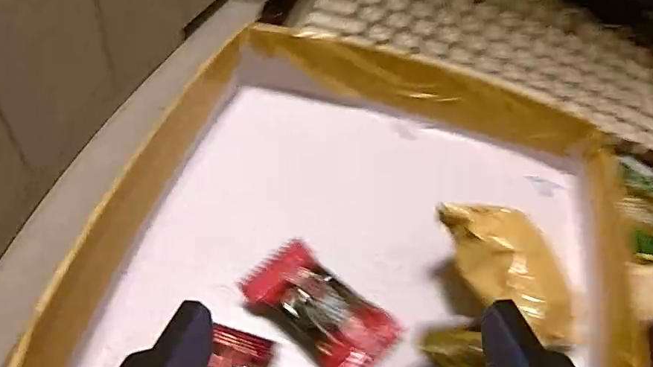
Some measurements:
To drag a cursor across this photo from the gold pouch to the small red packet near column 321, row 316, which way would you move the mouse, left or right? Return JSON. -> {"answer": "left"}
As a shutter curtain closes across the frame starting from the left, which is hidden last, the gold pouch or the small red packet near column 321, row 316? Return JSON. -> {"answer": "the gold pouch"}
